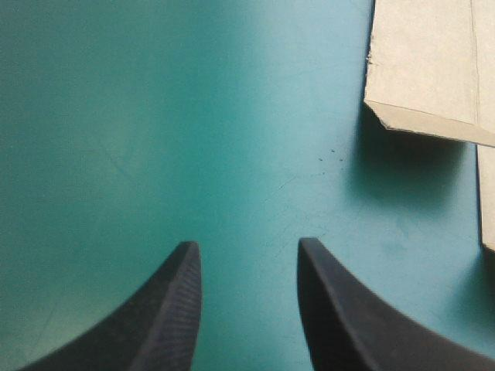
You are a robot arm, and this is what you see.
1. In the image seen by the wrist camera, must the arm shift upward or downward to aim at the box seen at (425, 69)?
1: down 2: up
2
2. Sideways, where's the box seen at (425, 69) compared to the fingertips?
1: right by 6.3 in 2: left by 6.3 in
1
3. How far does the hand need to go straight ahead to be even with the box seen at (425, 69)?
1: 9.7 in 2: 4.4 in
1
